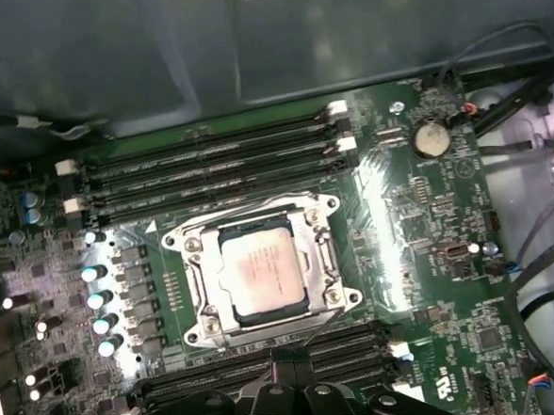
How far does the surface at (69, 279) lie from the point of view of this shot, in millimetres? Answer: 203 millimetres
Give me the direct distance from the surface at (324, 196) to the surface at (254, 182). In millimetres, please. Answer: 41 millimetres
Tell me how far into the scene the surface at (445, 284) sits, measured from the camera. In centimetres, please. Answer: 22.0 centimetres
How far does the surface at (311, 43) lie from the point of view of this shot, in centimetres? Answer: 15.7 centimetres
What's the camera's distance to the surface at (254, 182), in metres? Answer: 0.213 metres
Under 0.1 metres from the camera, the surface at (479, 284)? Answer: nope
